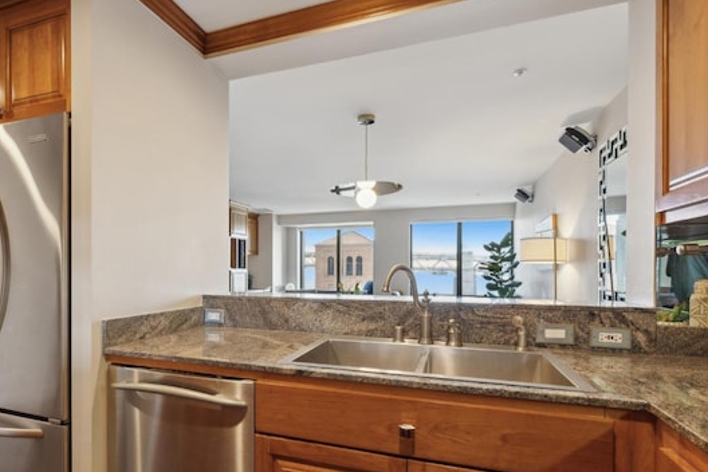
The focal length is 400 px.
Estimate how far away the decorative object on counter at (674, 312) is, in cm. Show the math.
Endpoints: (656, 314), (689, 314)
Physical span ≈ 11.5 cm
Span in pixels = 689 − 656 = 33 px
Distance = focal length × physical span / span in pixels = 400 × 11.5 / 33 = 139.4 cm
